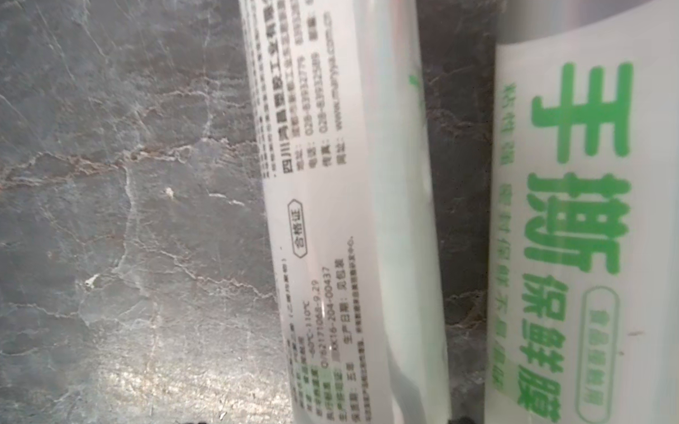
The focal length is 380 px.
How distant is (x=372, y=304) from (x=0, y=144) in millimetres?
158

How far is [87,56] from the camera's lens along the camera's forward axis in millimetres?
141

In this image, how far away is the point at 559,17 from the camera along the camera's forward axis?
0.312 ft

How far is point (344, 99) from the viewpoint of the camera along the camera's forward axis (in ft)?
0.307

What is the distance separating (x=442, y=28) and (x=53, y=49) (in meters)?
0.143

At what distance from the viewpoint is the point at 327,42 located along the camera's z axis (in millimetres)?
93

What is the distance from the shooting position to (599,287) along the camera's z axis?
0.091m

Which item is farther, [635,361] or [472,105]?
[472,105]

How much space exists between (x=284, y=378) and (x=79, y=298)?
8.9 cm

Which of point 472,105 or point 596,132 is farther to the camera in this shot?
point 472,105

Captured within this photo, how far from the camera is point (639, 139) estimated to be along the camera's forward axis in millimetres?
89

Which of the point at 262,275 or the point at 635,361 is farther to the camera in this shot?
the point at 262,275

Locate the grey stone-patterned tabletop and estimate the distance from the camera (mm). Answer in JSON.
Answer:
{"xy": [71, 215], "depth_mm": 144}

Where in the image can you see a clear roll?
[571, 215]

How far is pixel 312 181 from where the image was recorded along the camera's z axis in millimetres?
95

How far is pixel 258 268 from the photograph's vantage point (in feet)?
0.464

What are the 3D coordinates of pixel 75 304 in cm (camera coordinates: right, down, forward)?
(-10.8, 3.5, 14.5)

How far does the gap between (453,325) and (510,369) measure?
0.113 ft

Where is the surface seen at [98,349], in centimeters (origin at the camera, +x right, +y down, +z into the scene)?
(-9.9, 5.3, 14.6)
